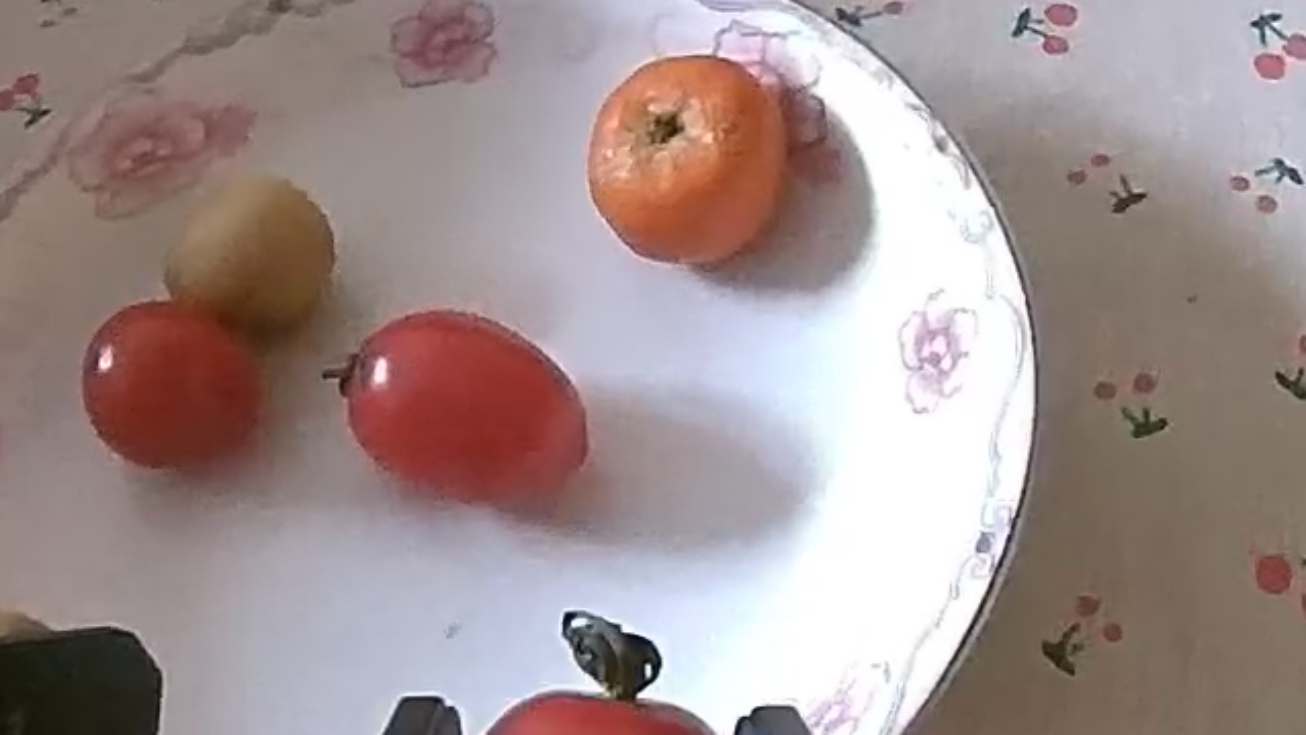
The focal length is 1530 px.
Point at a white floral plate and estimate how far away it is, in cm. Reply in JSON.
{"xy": [813, 426], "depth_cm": 23.5}
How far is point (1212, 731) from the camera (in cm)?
20.5
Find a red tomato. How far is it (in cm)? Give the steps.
Pixel: (461, 408)
Opposite edges: (357, 355), (580, 467)
Apparent size = sqrt((580 - 357)^2 + (467 - 355)^2) = 250 px
Physical size ≈ 3.8 cm
Distance = focal length * physical size / apparent size = 1530 * 3.8 / 250 = 23.3 cm
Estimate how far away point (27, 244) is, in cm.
26.2
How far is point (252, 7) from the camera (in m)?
0.277
